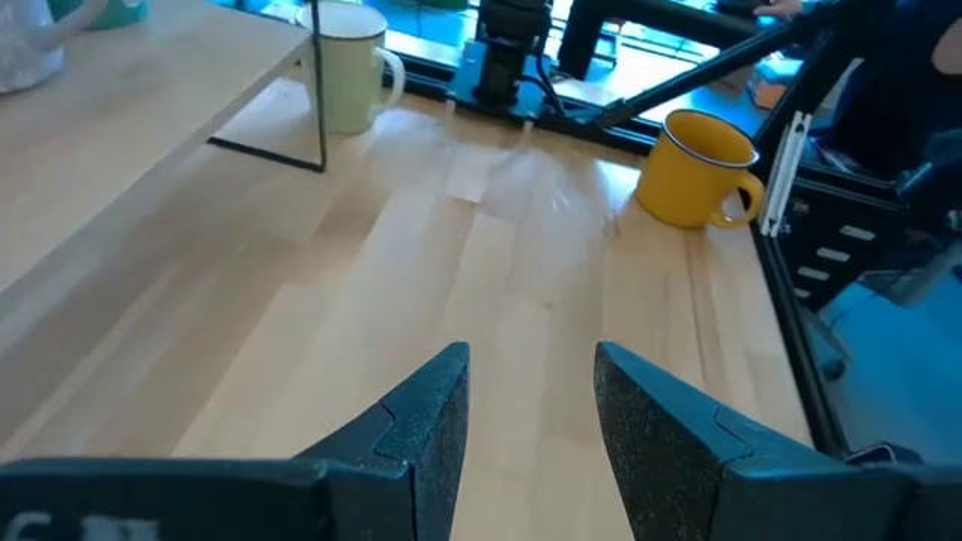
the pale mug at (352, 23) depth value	51.4 cm
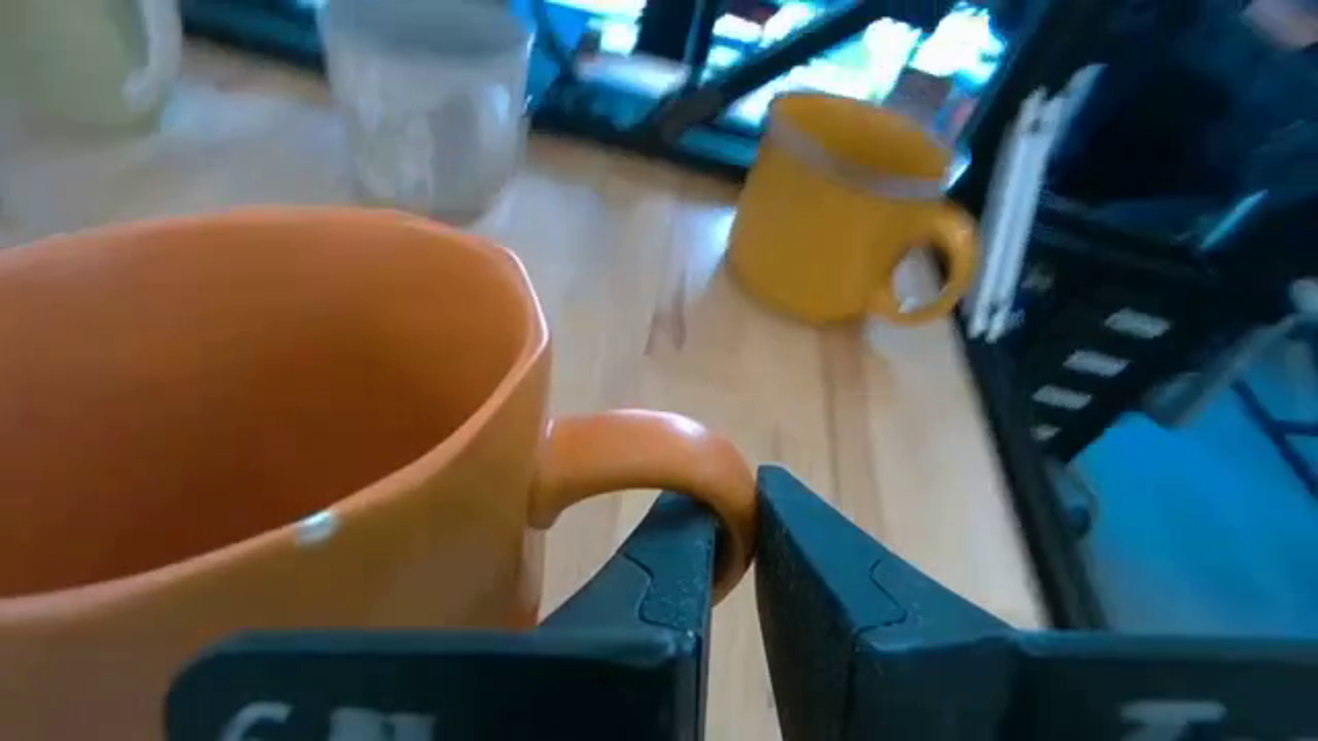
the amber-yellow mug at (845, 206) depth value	33.5 cm
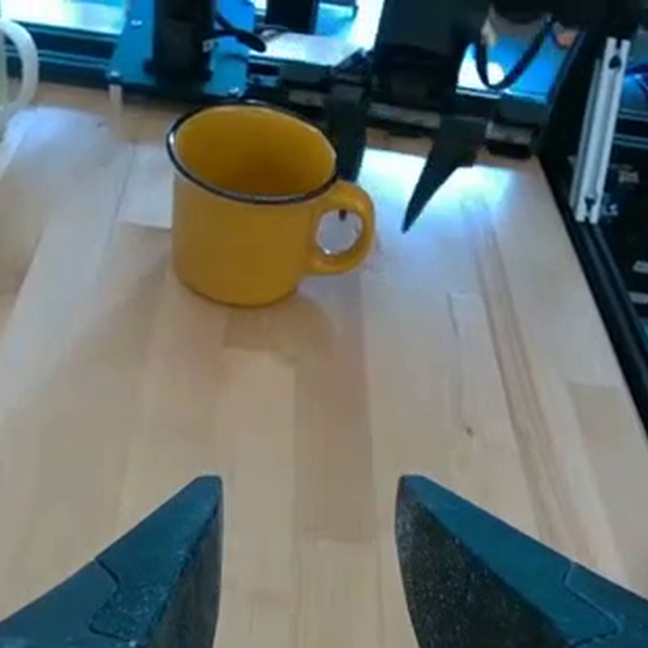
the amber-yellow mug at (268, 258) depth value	44.3 cm
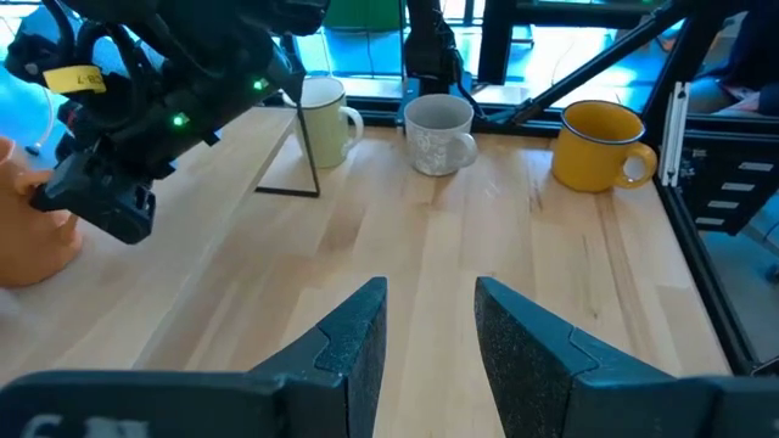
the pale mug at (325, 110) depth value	57.7 cm
